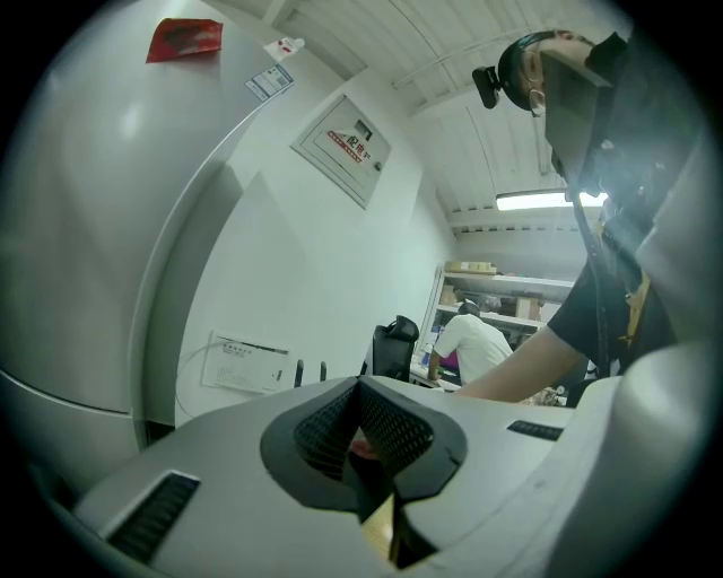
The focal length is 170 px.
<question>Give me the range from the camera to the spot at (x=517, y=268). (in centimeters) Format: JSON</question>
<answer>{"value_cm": 208.7}</answer>
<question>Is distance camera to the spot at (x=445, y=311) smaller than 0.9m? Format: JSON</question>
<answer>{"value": false}</answer>
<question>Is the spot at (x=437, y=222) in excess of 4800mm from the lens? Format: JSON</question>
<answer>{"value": false}</answer>
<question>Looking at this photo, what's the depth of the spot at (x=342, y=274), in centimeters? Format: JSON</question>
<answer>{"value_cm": 82.0}</answer>
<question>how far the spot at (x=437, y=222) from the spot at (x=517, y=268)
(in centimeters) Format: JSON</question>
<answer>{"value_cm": 155.2}</answer>
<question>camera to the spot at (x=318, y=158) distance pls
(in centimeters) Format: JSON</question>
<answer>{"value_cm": 64.3}</answer>
